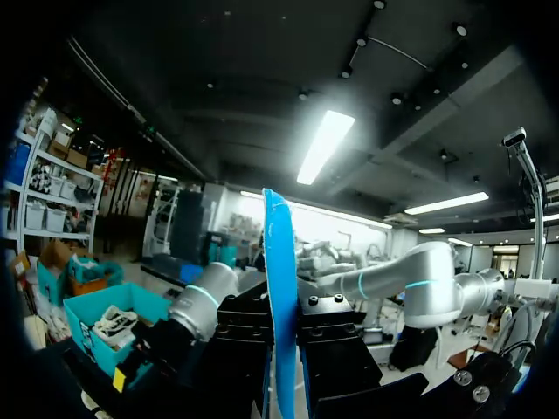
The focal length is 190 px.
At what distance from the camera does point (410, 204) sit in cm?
354.2

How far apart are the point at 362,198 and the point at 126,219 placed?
18.779 feet

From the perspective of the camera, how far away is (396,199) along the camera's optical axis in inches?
144.18

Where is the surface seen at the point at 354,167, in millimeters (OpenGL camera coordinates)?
(1158, 791, -2864)

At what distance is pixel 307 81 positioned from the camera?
1601mm

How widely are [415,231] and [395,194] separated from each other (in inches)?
79.74

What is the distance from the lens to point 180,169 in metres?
3.903

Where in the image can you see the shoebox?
[89, 340]

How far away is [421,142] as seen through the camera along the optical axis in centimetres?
184.8

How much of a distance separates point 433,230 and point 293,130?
4.902 metres

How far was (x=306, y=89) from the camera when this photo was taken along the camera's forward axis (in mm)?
1722

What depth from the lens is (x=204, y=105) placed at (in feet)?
7.196

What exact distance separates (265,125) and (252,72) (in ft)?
3.105

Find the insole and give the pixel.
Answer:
(281, 298)

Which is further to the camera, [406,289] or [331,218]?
[331,218]

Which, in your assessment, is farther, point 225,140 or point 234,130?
point 225,140

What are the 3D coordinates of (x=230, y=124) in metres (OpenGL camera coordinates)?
(-0.882, 1.457, -2.640)

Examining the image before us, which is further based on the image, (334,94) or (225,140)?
(225,140)

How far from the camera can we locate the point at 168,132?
242.1cm
